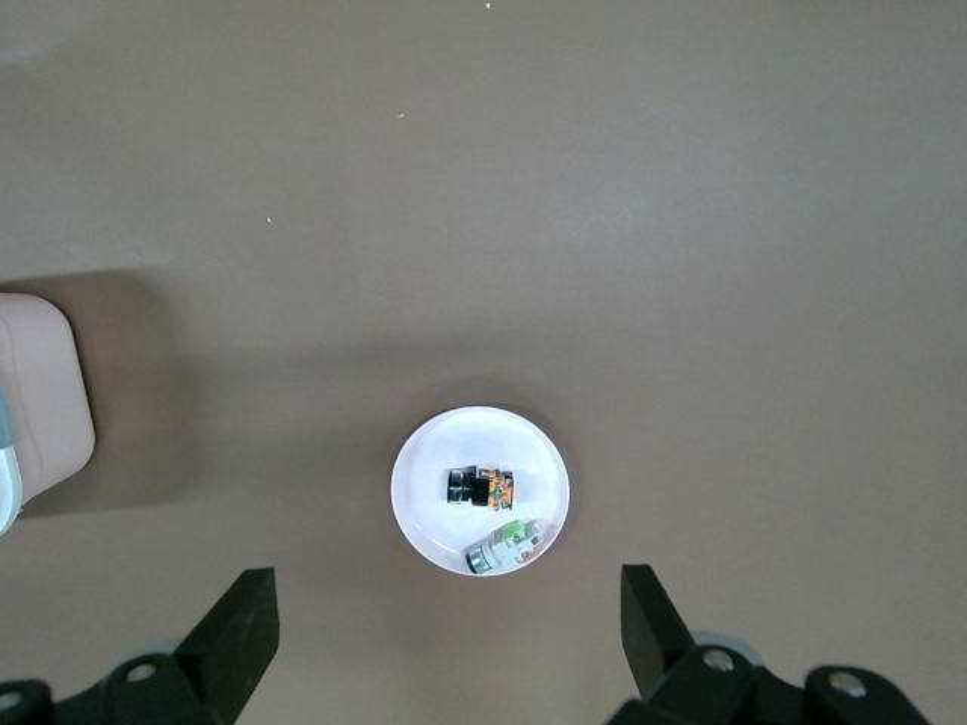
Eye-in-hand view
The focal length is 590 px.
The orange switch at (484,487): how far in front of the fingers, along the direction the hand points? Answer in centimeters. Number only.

41.5

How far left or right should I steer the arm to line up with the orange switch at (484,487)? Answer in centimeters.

right 1.2

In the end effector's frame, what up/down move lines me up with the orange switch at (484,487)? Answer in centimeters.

down 11.2

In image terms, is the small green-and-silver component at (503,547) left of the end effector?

no

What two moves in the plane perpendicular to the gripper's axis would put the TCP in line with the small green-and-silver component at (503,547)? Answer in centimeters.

right 3.2, down 17.4

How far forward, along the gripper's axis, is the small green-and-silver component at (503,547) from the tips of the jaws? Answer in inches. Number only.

16.2

